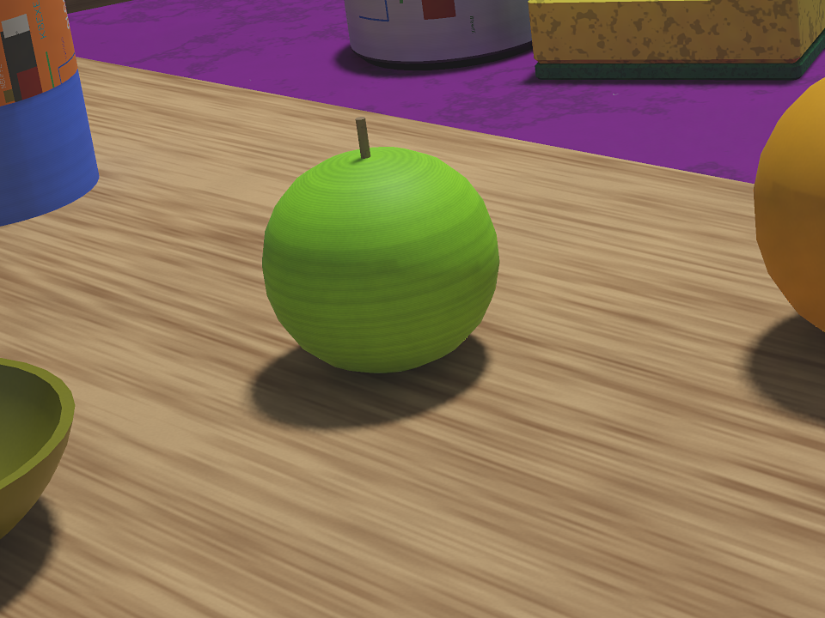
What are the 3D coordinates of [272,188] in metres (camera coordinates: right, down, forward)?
(-0.047, -0.040, 0.647)

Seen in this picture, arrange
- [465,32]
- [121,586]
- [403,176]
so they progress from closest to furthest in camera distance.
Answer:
[121,586] → [403,176] → [465,32]

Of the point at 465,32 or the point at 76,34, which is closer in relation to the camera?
the point at 465,32

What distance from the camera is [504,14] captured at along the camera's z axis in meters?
0.748

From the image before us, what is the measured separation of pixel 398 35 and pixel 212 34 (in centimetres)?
13.3

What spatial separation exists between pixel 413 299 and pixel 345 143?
0.223 meters

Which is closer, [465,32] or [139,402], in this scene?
[139,402]

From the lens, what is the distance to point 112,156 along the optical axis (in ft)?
2.308

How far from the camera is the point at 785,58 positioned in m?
0.682

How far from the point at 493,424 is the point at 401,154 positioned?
0.242 ft

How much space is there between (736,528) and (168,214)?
28.6cm

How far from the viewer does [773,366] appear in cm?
47.3

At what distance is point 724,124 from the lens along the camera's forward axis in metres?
0.649

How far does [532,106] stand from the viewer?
0.697 meters

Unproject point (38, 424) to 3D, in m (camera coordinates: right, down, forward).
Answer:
(-0.088, 0.027, 0.454)

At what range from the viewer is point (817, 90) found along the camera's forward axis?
45.6cm

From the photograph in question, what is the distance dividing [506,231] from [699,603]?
22.0 centimetres

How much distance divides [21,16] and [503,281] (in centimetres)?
19.6

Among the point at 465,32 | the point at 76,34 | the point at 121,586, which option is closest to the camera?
the point at 121,586

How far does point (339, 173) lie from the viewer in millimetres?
478

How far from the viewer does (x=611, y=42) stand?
707 millimetres

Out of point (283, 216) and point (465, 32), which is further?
point (465, 32)

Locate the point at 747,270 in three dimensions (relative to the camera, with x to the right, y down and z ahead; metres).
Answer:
(0.092, -0.010, 0.530)
